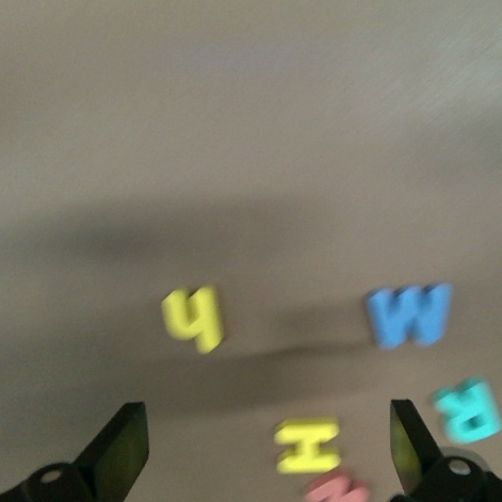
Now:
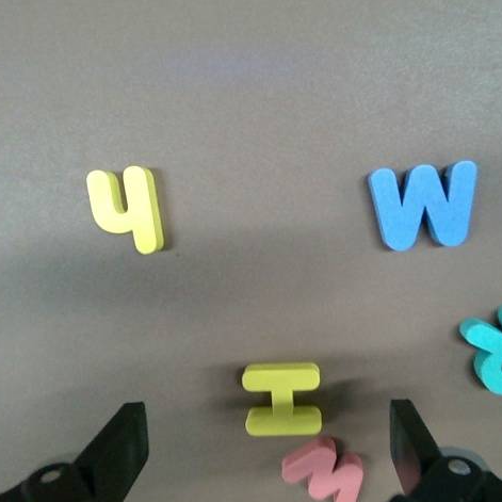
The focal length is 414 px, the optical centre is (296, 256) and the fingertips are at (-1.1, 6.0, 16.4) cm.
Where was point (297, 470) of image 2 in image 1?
[319, 494]
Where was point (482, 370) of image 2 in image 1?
[453, 425]
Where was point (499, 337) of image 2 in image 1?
[464, 402]
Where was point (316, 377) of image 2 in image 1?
[334, 431]
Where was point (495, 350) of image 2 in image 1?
[462, 411]
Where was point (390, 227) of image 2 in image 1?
[385, 327]
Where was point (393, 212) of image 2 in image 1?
[388, 317]
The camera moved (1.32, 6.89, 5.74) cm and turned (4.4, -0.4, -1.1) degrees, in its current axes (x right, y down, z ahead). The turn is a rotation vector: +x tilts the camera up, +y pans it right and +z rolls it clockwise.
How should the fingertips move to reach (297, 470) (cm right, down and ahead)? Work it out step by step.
Same point in image 1: (319, 494)
Lens distortion: small
Without the rotation = (319, 494) rotated by (-4.4, 0.4, 1.1) degrees = (318, 539)
Shift in y = 539 - 470 = 69 px
Pixels from centre = 539 - 256 = 283 px
Depth = (focal length * move down - pixels from centre * move ahead) / shift = (414 * 6.89 - 283 * 5.74) / 69 = (2852.46 - 1624.42) / 69 = 1228.04 / 69 = 17.8 cm
Right of the camera = (x - centre x) * depth / focal length = (297 - 296) * 17.8 / 414 = 0.0 cm
Down from the camera = (y - centre y) * depth / focal length = (470 - 256) * 17.8 / 414 = 9.2 cm
Offset = (right, down, depth) - fingertips = (0.0, 9.2, 17.8) - (-1.1, 6.0, 16.4) = (1.1, 3.2, 1.4) cm
Between the fingers? no
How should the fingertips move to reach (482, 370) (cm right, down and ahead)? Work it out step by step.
Same point in image 1: (453, 425)
Lens distortion: small
Without the rotation = (453, 425) rotated by (-4.4, 0.4, 1.1) degrees = (458, 467)
Shift in y = 467 - 370 = 97 px
Pixels from centre = 467 - 256 = 211 px
Depth = (focal length * move down - pixels from centre * move ahead) / shift = (414 * 6.89 - 211 * 5.74) / 97 = (2852.46 - 1211.14) / 97 = 1641.32 / 97 = 16.9 cm
Right of the camera = (x - centre x) * depth / focal length = (482 - 296) * 16.9 / 414 = 7.6 cm
Down from the camera = (y - centre y) * depth / focal length = (370 - 256) * 16.9 / 414 = 4.7 cm
Offset = (right, down, depth) - fingertips = (7.6, 4.7, 16.9) - (-1.1, 6.0, 16.4) = (8.7, -1.3, 0.5) cm
Between the fingers? no
